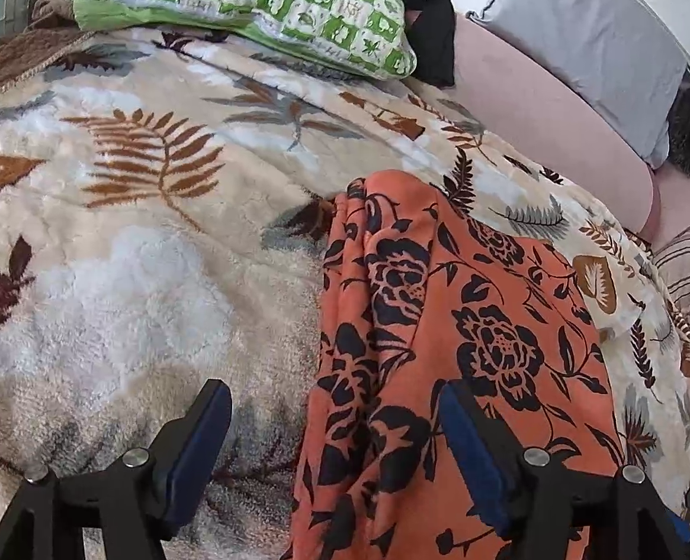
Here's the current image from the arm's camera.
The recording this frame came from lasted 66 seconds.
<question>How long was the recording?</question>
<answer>66 seconds</answer>
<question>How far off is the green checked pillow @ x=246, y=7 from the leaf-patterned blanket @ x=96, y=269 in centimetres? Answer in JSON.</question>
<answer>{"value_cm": 40.1}</answer>
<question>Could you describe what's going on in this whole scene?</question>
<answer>A folded orange cloth with black flowers lies on a cream blanket covered in leaf designs. A green and white patterned pillow sits at the back, with pink and grey cushion-like shapes to the right. Two dark gripper fingers reach in from the bottom edge.</answer>
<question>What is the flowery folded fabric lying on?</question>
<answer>It is lying on a cream blanket with a leaf pattern.</answer>
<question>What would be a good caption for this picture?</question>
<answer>A gripper hovers over a folded floral cloth on a leafy blanket.</answer>
